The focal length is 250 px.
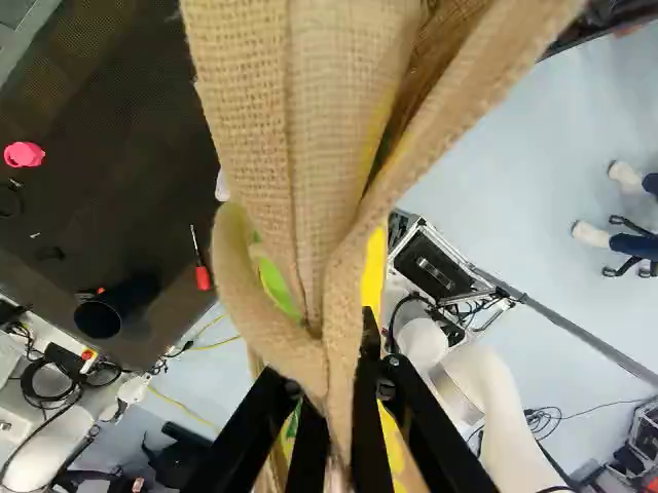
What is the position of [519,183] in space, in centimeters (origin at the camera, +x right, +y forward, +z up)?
(101.5, 134.3, 40.8)

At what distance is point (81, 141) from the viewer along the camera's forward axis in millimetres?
509

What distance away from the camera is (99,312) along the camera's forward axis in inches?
19.42

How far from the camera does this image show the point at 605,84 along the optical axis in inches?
48.05

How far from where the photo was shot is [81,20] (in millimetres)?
441

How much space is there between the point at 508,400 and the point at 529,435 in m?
0.053

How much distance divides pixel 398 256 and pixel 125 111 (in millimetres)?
766

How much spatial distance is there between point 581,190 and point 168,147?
199.2 centimetres

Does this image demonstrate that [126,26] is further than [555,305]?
No

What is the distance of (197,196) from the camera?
22.60 inches

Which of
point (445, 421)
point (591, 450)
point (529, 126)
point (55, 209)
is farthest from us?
point (591, 450)

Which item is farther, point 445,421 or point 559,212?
point 559,212

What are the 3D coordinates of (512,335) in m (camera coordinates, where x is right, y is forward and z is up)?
(1.247, 1.720, -0.558)

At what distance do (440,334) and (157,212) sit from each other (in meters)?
0.746

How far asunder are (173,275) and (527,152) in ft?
5.604

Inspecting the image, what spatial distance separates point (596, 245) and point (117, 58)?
2.212 metres

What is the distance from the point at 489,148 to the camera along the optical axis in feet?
4.166

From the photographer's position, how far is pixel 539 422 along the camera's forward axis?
2071 mm

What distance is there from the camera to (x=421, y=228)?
0.775 meters

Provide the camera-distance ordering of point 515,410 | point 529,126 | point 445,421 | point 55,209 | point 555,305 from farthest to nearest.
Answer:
point 555,305
point 529,126
point 55,209
point 515,410
point 445,421

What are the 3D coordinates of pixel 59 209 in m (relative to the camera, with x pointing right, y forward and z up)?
(-0.633, 0.544, 0.109)

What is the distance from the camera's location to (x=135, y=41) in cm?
46.6

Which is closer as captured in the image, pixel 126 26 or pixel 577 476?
pixel 126 26
